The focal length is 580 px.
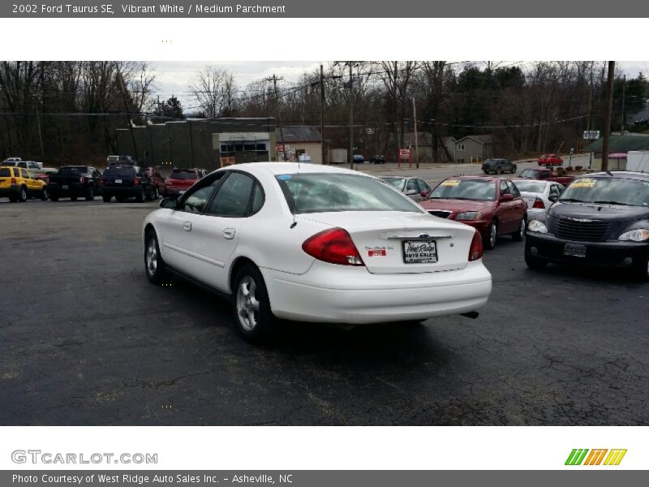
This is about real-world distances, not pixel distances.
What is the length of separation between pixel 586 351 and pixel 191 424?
3.56m

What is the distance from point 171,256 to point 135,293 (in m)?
0.73

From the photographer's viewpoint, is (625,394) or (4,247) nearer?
(625,394)

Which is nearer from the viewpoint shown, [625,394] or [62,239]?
[625,394]

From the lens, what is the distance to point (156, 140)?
6425 centimetres

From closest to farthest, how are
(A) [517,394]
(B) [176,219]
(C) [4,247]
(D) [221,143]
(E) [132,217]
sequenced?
1. (A) [517,394]
2. (B) [176,219]
3. (C) [4,247]
4. (E) [132,217]
5. (D) [221,143]

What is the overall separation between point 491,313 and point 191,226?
135 inches

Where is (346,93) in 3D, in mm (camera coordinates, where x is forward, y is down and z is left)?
(77812, -20176, -3007)

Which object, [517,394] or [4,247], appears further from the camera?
[4,247]

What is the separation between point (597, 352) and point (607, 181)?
575cm

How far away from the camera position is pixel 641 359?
4961 millimetres

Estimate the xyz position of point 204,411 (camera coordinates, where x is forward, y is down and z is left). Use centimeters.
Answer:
(369, 107, 77)

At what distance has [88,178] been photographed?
28609mm

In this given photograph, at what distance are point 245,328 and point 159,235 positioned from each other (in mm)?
2494

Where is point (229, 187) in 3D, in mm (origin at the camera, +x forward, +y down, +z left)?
(5848, -563, 957)

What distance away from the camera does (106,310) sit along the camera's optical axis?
20.2ft

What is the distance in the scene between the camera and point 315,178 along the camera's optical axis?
5.46 metres

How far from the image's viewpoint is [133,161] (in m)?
46.9

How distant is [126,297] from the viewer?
6.72m

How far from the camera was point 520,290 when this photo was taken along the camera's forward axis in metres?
7.82

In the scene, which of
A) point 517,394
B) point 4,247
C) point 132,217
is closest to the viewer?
point 517,394

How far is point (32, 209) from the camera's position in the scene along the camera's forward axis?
70.3 ft

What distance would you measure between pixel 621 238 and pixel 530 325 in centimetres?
341
